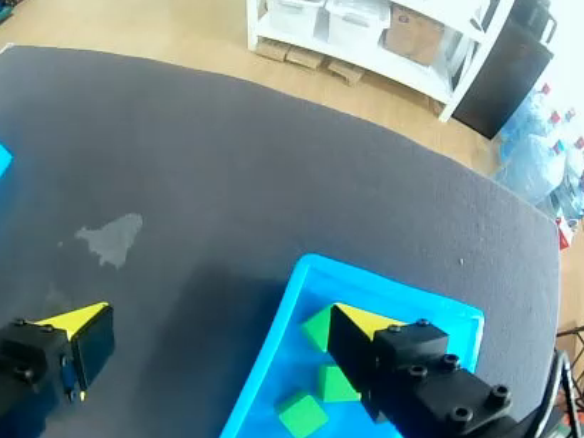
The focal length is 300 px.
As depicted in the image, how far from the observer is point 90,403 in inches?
7.59

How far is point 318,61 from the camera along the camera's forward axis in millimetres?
1379

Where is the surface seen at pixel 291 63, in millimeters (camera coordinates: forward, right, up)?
(1409, 24, 798)

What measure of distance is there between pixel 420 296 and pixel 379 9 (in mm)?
1387

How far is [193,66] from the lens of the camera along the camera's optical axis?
1337mm

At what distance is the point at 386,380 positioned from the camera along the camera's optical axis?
0.254 ft

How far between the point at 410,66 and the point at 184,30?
1306 millimetres

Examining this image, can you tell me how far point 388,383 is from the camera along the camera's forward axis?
3.00 inches

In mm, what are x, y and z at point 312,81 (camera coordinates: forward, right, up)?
(1362, 122, 662)

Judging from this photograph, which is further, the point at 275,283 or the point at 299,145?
the point at 299,145

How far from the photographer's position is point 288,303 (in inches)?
7.40

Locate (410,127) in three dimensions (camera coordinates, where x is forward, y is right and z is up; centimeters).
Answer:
(131.3, 58.2, 42.0)

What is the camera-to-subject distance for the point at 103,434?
0.183 m

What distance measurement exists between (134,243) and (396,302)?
241 millimetres

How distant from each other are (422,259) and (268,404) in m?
0.203

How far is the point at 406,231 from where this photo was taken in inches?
11.94

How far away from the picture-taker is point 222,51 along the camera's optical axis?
4.611ft

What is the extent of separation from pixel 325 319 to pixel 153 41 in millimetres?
1817

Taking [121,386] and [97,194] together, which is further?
[97,194]

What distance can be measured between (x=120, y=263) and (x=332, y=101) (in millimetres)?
1269

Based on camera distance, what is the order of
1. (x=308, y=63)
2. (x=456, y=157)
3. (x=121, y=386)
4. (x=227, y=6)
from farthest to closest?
1. (x=227, y=6)
2. (x=308, y=63)
3. (x=456, y=157)
4. (x=121, y=386)

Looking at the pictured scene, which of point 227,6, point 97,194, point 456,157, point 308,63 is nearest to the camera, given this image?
point 97,194

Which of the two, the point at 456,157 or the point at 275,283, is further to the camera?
the point at 456,157
